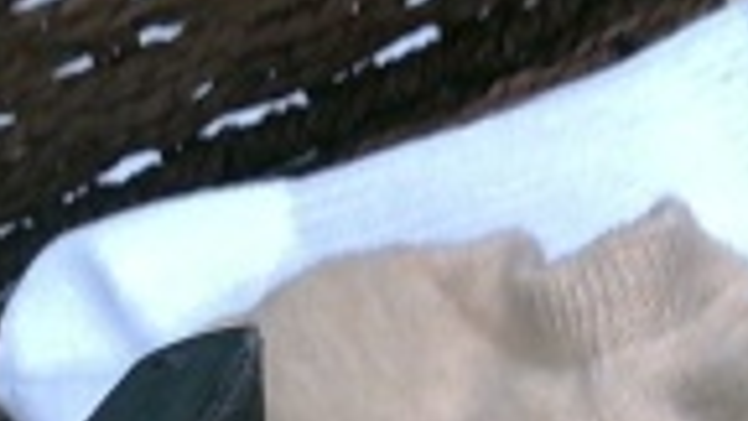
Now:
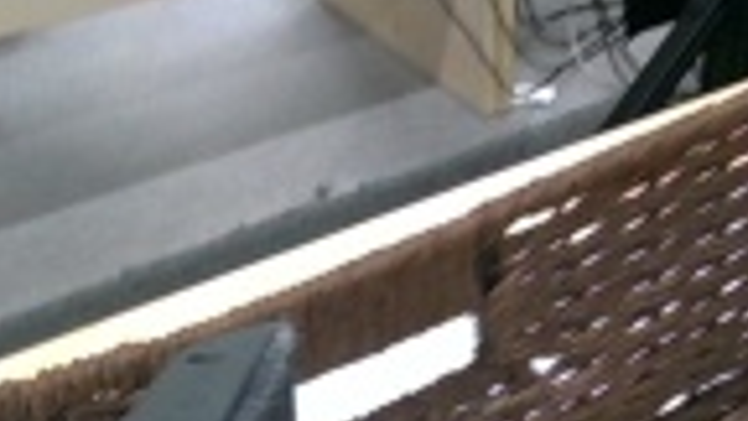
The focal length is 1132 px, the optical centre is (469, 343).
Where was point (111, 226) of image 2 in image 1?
out of view
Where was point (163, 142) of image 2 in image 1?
out of view
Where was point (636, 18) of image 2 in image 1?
out of view
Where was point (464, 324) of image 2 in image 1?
out of view
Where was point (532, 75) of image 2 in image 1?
out of view
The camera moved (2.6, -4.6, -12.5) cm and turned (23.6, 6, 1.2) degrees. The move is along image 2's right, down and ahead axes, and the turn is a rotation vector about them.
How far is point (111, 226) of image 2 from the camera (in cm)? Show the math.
Same point in image 1: out of view, so can't triangulate
Depth ≈ 158.6 cm
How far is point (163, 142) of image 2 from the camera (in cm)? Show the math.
Same point in image 1: out of view, so can't triangulate
Depth ≈ 175.4 cm
